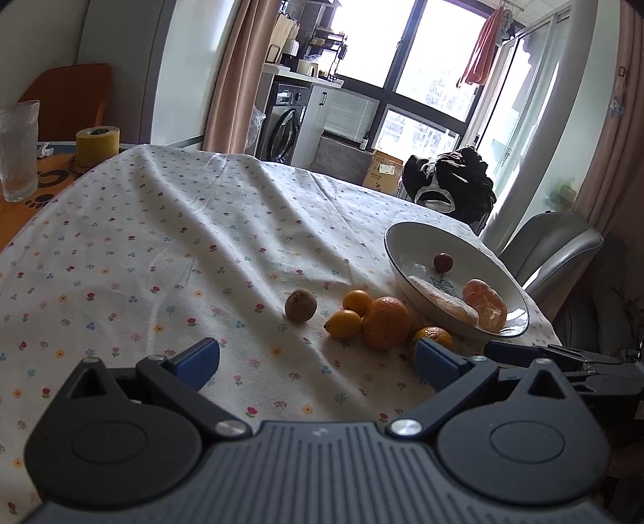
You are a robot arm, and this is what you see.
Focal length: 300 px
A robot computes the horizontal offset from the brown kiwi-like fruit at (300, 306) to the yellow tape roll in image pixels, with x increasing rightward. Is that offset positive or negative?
Negative
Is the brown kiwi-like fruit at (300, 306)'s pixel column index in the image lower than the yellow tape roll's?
No
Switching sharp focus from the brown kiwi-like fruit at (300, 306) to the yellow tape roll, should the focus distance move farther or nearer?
Farther
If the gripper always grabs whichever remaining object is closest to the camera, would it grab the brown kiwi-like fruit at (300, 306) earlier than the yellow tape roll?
Yes
